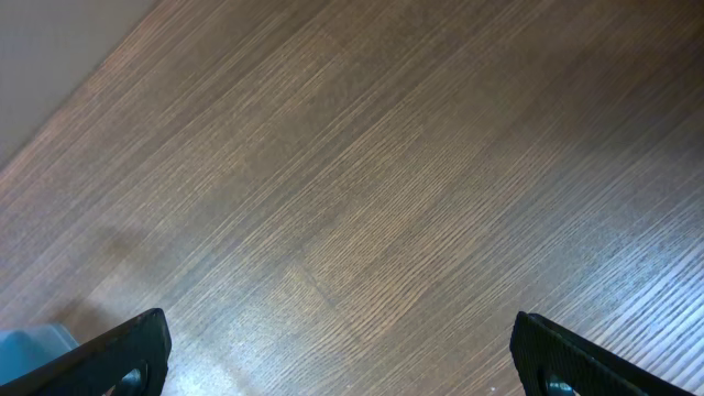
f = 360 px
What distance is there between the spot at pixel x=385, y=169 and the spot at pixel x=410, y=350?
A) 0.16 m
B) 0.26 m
A)
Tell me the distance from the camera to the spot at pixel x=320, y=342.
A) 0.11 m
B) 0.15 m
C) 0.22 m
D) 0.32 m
D)
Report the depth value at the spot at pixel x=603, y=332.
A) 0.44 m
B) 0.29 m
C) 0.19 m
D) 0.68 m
B)
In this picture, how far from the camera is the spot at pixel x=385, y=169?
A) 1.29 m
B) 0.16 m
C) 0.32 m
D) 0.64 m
C)
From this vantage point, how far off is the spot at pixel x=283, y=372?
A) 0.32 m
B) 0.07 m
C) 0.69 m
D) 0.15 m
A)
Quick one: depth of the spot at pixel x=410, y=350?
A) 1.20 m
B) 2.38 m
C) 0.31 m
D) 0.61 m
C)
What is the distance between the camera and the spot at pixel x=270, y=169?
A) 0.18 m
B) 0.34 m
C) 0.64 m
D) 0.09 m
B)
